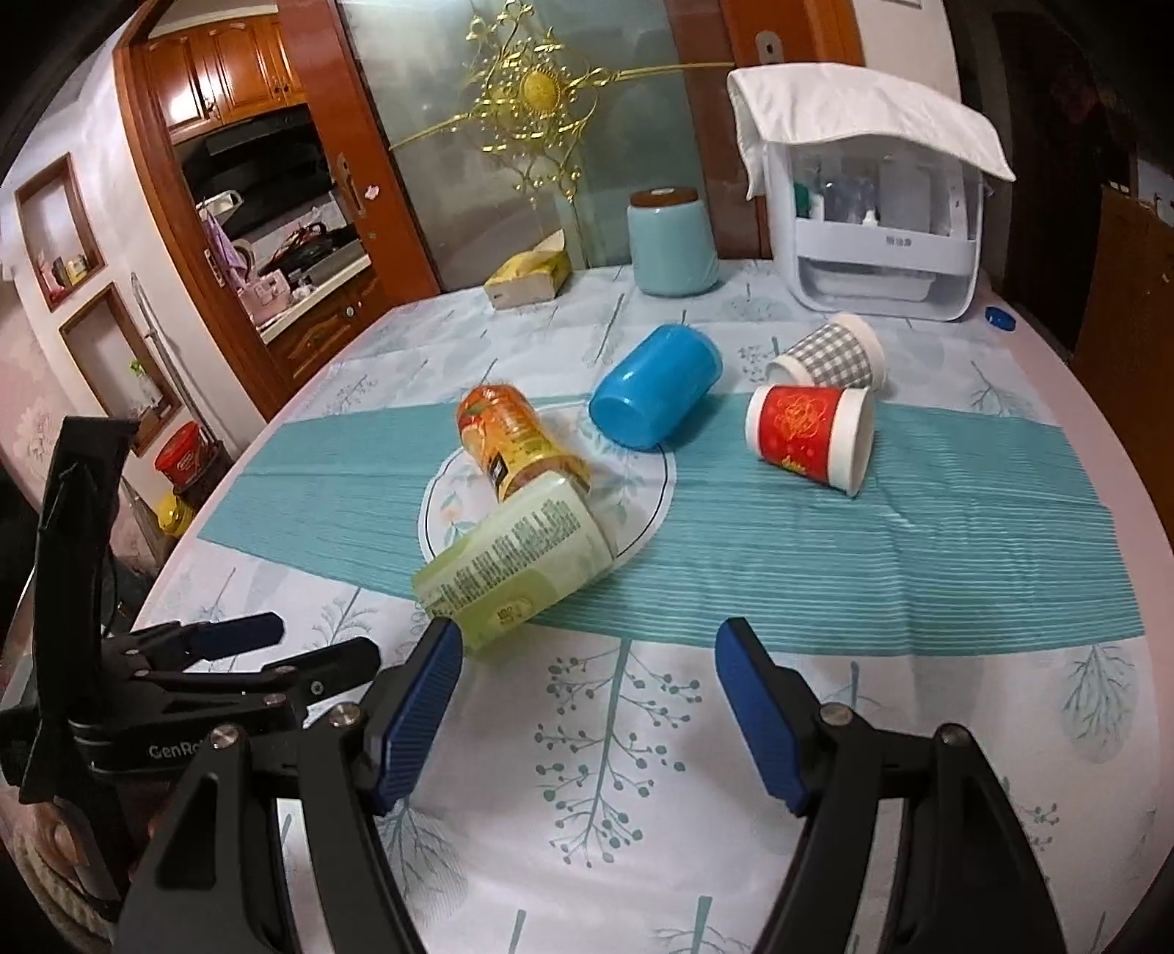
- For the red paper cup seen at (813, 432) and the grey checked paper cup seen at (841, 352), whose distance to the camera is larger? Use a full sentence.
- Of the red paper cup seen at (813, 432) and the grey checked paper cup seen at (841, 352), the more remote from the camera is the grey checked paper cup.
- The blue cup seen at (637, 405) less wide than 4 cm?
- no
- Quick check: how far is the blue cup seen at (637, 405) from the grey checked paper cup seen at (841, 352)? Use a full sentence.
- The distance of the blue cup seen at (637, 405) from the grey checked paper cup seen at (841, 352) is about 16.1 cm.
